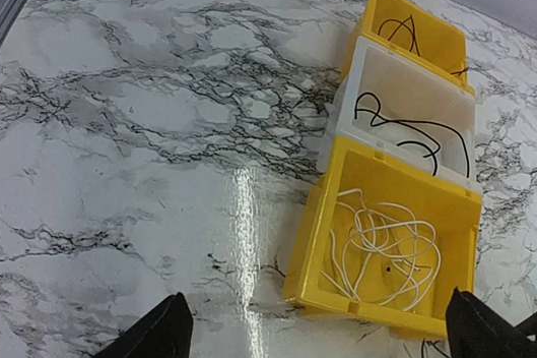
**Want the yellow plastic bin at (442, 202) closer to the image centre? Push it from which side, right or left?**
right

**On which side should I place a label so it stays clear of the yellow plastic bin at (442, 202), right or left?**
left

